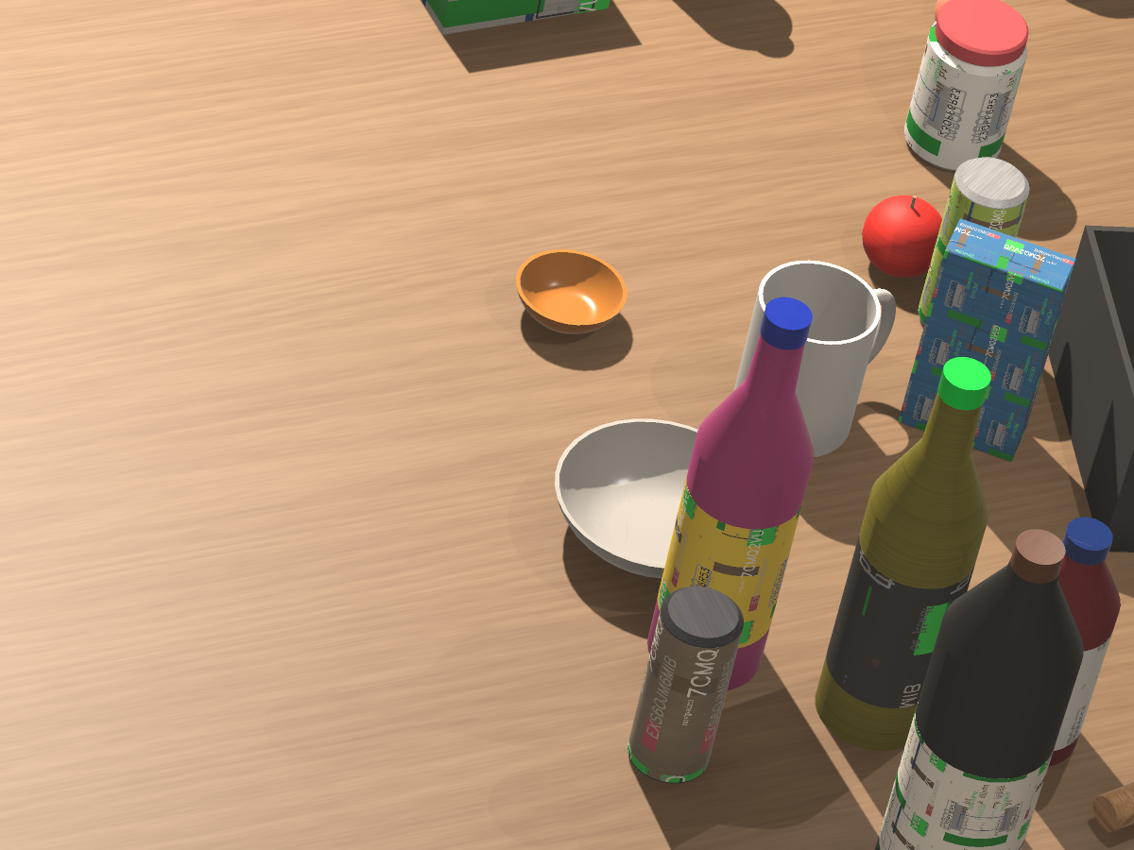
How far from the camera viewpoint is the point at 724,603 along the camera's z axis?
3.332 metres

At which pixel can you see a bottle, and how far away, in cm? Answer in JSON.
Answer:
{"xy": [907, 570], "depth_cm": 333.8}

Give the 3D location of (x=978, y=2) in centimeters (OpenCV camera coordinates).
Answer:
(29.9, -30.7, 385.3)

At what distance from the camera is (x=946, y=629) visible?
319.8 cm

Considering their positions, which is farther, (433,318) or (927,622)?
(433,318)

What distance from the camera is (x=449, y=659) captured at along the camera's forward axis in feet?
11.308

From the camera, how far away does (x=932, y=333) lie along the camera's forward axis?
3623mm

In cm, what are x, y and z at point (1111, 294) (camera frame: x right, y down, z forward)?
(38.2, -9.2, 372.3)

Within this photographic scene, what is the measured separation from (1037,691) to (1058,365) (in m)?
0.594

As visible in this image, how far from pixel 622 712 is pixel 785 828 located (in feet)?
0.447

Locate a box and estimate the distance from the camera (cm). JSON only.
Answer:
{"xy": [991, 325], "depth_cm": 360.1}

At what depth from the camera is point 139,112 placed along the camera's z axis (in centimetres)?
379.5

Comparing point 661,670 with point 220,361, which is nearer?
point 661,670

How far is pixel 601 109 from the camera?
12.730 ft

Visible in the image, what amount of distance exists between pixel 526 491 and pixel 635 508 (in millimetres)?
74

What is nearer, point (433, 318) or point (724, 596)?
point (724, 596)

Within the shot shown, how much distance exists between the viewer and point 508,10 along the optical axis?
3.924m

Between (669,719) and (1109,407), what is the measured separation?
0.445 metres

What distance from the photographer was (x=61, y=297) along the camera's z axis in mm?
3640
